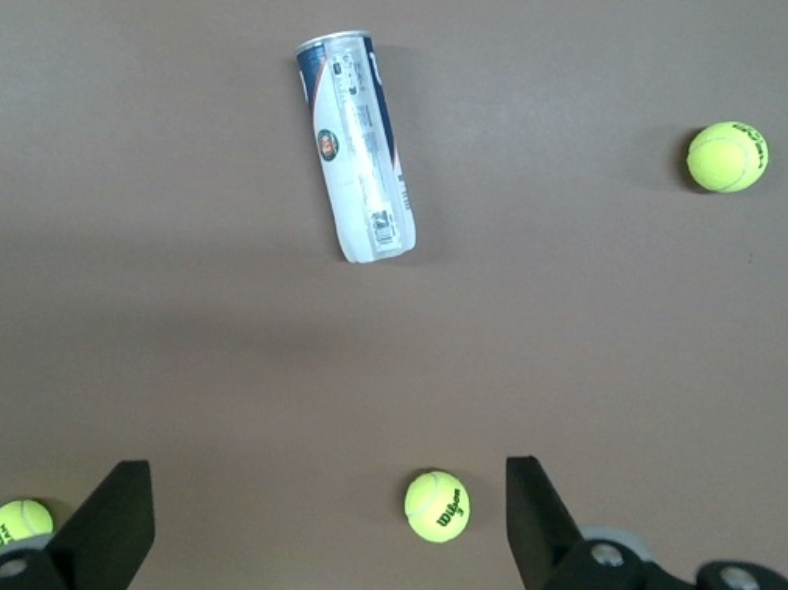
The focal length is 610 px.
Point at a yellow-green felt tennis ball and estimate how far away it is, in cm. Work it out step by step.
Location: (728, 153)
Edges: (728, 122), (728, 192)
Size in pixels = 192 − 122 = 70 px
Physical size ≈ 6.4 cm
Distance from the camera = focal length × physical size / size in pixels = 610 × 6.4 / 70 = 55.8 cm
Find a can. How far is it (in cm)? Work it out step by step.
Location: (340, 73)
Edges: (329, 34), (382, 257)
Size in pixels = √((382 − 329)² + (257 − 34)²) = 229 px
Physical size ≈ 20.7 cm
Distance from the camera = focal length × physical size / size in pixels = 610 × 20.7 / 229 = 55.1 cm
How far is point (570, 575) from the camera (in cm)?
10.0
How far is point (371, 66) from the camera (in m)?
0.548
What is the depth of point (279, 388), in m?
0.654
